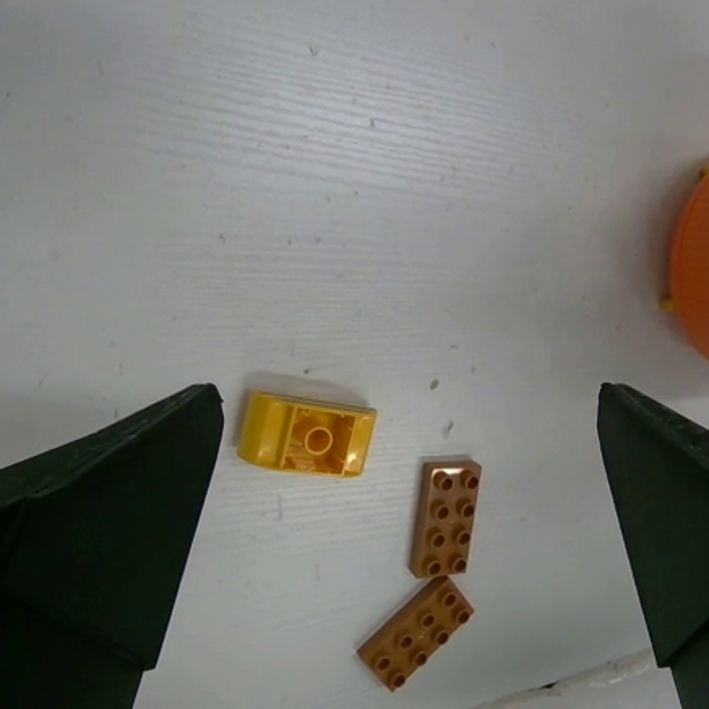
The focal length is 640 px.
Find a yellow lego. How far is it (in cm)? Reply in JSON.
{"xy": [289, 433], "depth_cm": 28.4}
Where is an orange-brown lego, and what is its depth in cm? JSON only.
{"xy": [419, 628], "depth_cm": 35.2}
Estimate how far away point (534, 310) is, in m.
0.363
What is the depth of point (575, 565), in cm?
40.9
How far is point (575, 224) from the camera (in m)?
0.367
